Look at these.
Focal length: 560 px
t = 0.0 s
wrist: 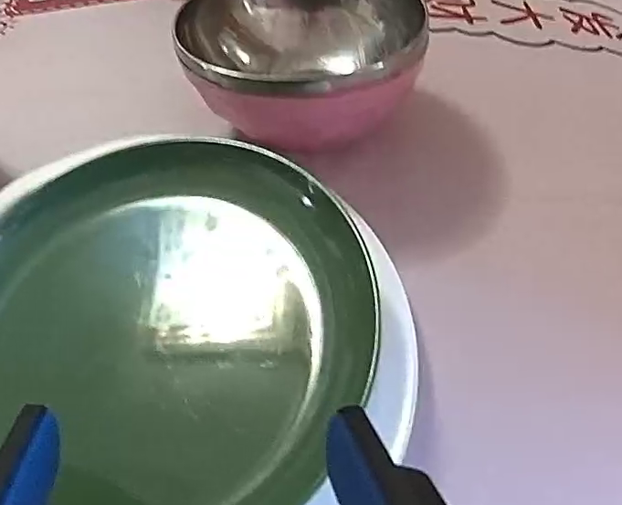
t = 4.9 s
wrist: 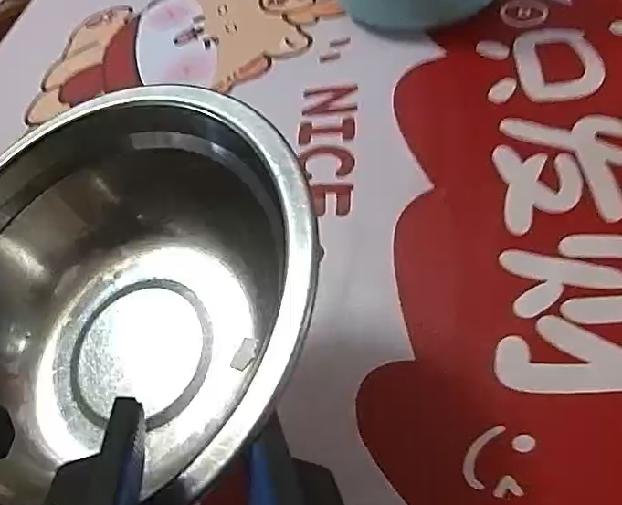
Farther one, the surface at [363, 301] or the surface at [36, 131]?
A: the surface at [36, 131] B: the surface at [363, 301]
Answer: B
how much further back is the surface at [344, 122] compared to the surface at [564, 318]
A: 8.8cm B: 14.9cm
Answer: A
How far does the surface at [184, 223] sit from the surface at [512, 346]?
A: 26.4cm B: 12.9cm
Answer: B
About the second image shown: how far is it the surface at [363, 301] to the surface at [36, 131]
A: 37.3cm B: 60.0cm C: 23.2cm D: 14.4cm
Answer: D
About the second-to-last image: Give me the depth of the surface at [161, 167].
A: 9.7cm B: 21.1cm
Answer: B
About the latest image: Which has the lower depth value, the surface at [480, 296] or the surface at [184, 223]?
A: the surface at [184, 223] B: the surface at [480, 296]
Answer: A
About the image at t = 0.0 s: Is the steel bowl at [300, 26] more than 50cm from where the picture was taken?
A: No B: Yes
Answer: A
